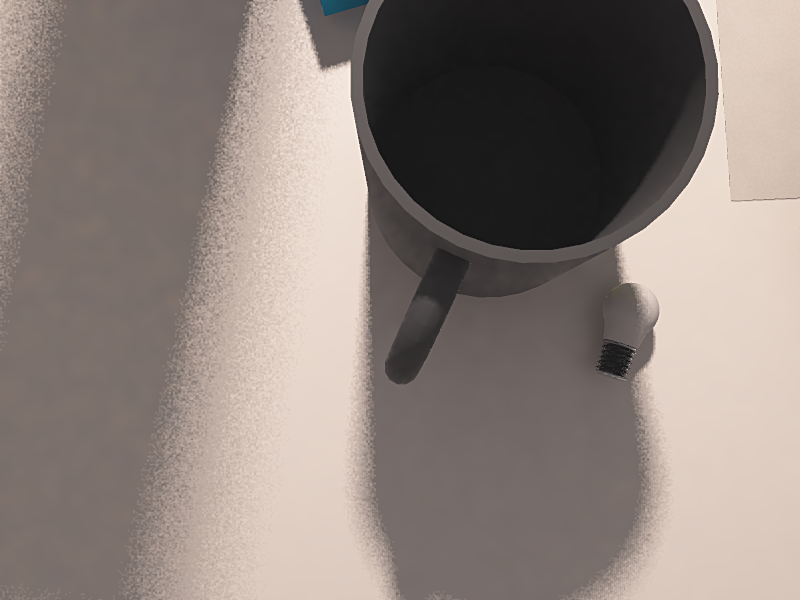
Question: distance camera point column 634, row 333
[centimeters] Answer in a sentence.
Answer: I'd estimate 28.8 centimeters.

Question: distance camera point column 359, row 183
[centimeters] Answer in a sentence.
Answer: I'd estimate 30.9 centimeters.

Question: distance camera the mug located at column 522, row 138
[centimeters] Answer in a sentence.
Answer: I'd estimate 30.6 centimeters.

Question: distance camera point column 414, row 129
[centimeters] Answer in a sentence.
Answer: I'd estimate 30.6 centimeters.

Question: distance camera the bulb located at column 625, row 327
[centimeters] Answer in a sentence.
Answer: I'd estimate 28.8 centimeters.

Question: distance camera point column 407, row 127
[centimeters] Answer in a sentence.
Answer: I'd estimate 30.6 centimeters.

